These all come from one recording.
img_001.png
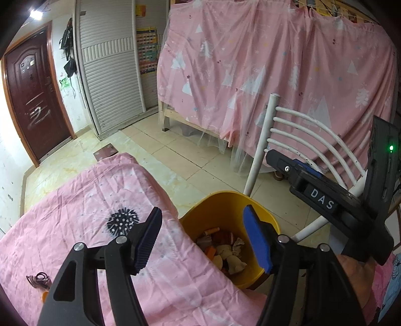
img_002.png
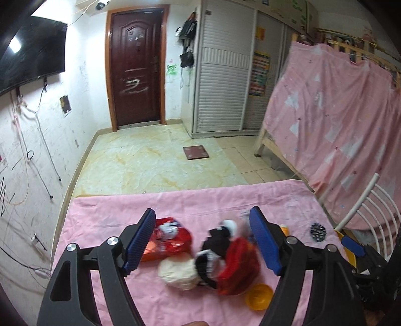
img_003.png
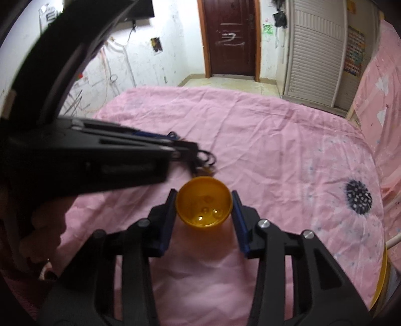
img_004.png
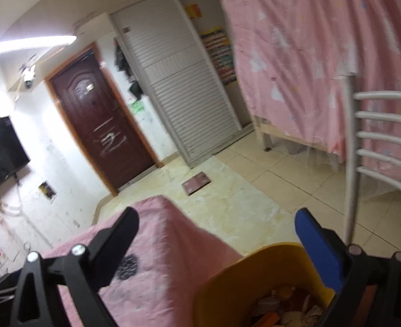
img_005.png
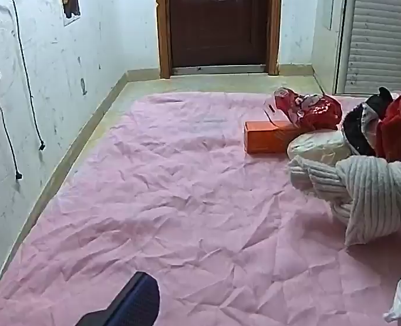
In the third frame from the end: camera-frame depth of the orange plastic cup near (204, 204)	11.5 cm
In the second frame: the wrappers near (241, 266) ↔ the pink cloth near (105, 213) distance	25.2 cm
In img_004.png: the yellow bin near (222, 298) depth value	28.9 cm
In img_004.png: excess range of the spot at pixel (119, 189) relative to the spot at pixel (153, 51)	99.6 cm
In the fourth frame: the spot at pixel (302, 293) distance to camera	30.9 cm
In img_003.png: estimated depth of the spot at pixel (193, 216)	11.1 cm
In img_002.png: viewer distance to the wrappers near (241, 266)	14.7 cm
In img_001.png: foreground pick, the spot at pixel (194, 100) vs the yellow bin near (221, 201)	the yellow bin near (221, 201)
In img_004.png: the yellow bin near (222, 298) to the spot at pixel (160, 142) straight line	250.0 cm
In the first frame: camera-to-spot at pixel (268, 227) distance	8.8 cm
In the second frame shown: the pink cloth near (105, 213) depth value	24.8 cm
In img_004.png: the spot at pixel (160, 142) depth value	265.4 cm
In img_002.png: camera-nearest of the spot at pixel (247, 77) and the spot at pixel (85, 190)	the spot at pixel (85, 190)
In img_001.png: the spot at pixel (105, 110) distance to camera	155.5 cm
